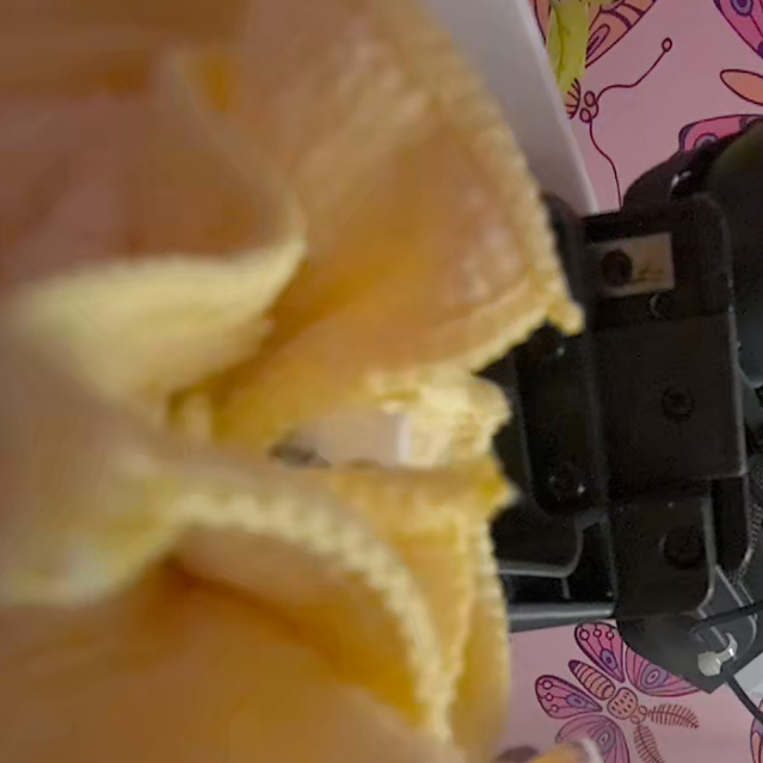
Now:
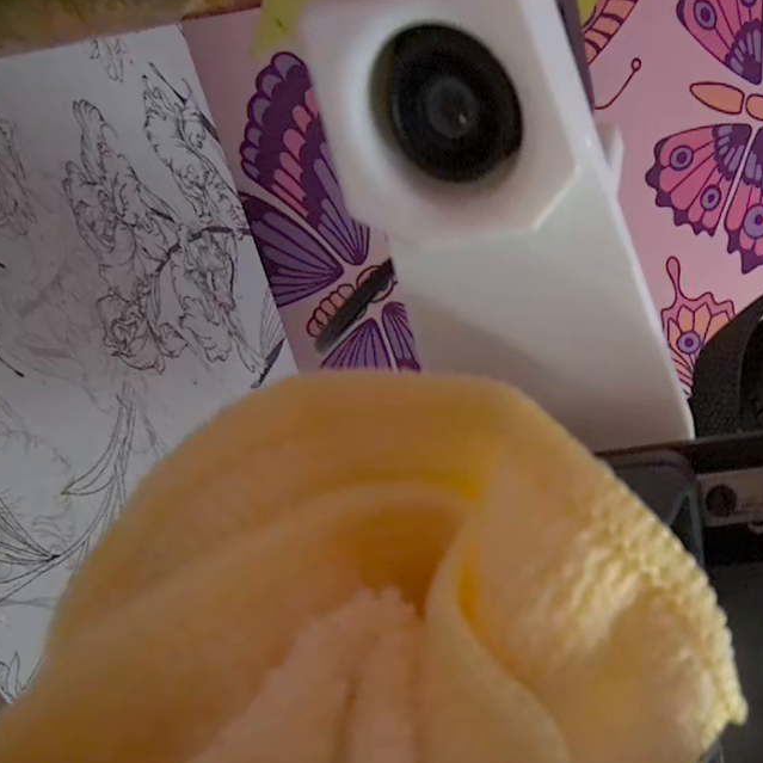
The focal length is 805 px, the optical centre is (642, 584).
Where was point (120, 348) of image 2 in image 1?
hidden
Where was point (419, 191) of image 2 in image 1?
moved
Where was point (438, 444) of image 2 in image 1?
moved
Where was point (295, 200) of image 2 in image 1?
hidden
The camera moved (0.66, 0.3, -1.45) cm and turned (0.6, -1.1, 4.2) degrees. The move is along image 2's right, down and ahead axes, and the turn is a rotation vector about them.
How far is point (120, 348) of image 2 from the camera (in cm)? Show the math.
Match in image 1: hidden, so can't triangulate
Estimated depth ≈ 40.9 cm
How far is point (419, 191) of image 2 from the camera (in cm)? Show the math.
Match in image 1: it moved, so can't triangulate
Estimated depth ≈ 11.8 cm
